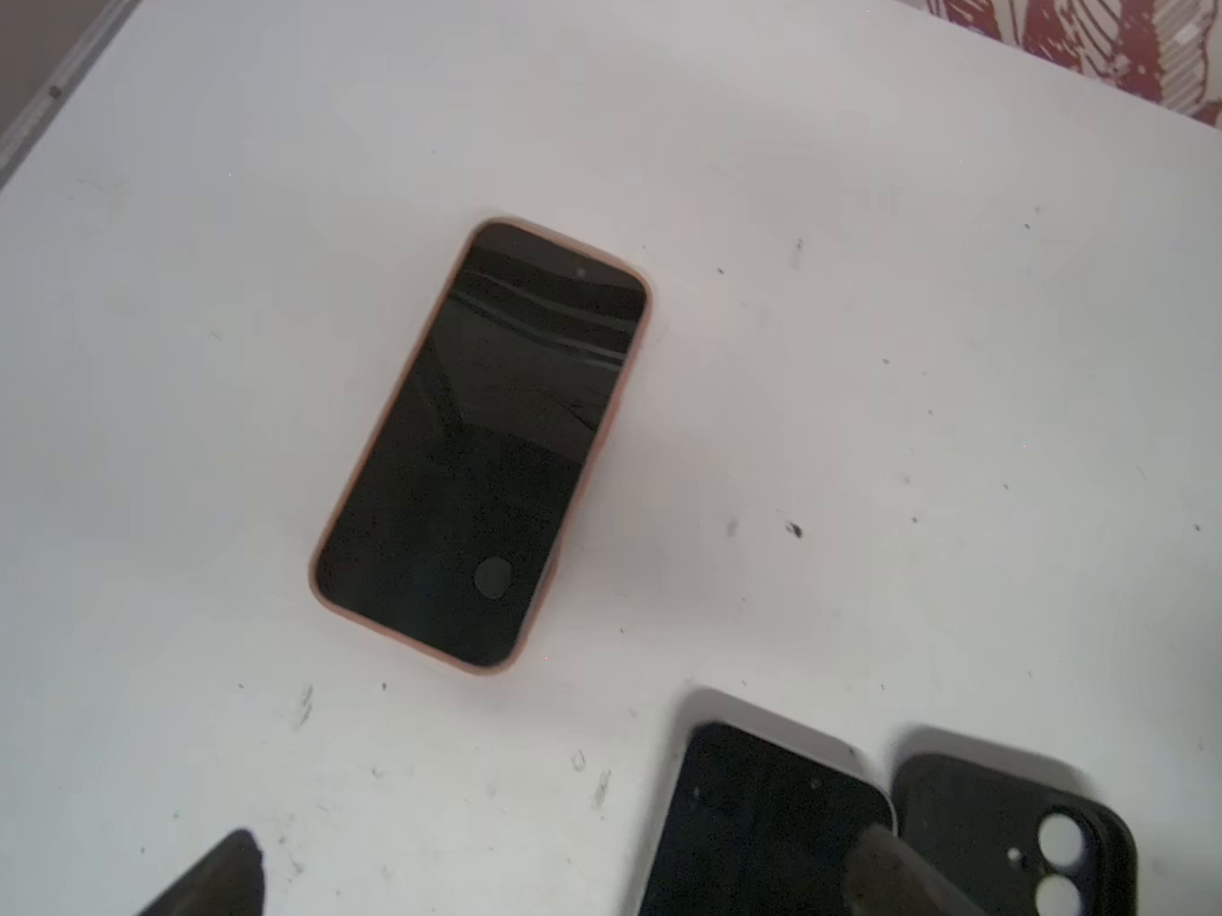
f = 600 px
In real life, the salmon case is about 15cm long.
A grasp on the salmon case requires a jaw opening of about 7cm.
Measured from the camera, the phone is 18cm away.
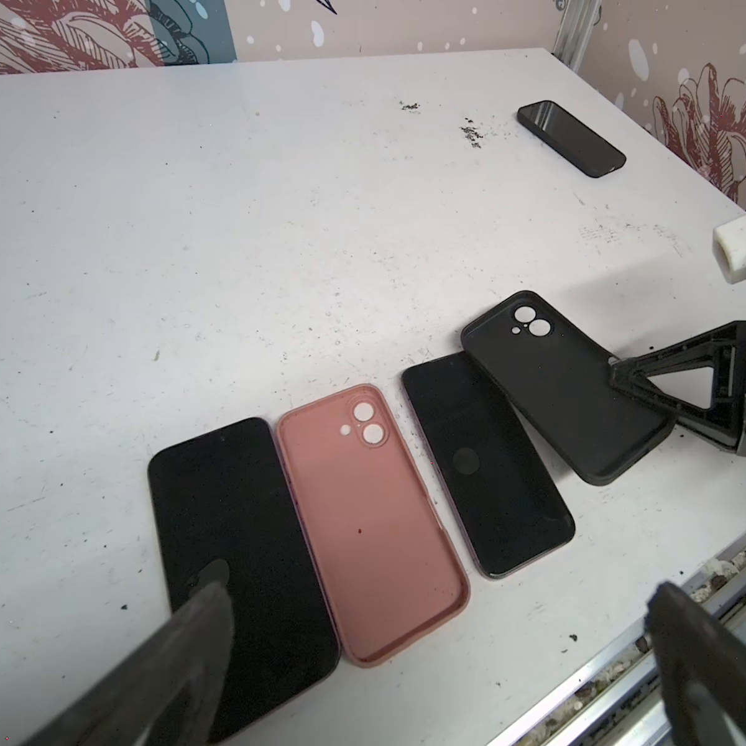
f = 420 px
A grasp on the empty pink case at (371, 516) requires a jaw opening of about 8cm.
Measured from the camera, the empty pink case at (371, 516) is 26cm away.
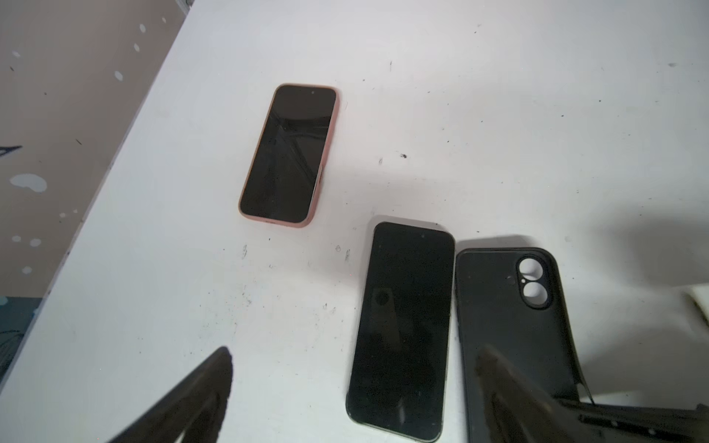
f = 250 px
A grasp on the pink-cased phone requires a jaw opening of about 8cm.
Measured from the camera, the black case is 19cm away.
